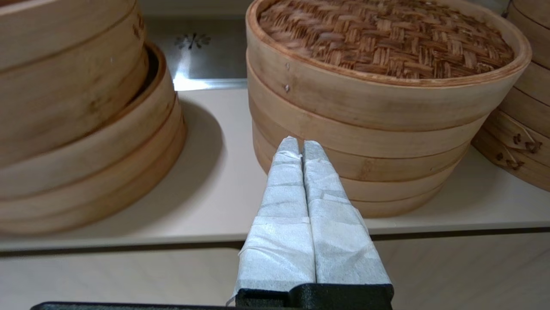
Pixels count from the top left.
Q: Please tell me the depth of pixel (193, 223) as seen from the camera. [cm] Roughly is fine.
A: 31 centimetres.
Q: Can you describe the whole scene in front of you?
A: Stacks of round, light-brown bamboo steamers stand on a white counter, and the one in the middle has a woven top. Behind them is part of a metal sink. My gripper's two fingers, wrapped in pale tape, reach in from the bottom of the view and are close together.
Q: What's the depth of pixel (45, 36) in this frame in cm? Roughly is fine.
A: 19 centimetres.
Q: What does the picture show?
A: It shows my gripper's two wrapped fingers pointing at round bamboo steamers on a white counter.
Q: Tell me the distance from the viewpoint to the woven lid at (382, 38). [cm] Roughly is fine.
A: 25 centimetres.
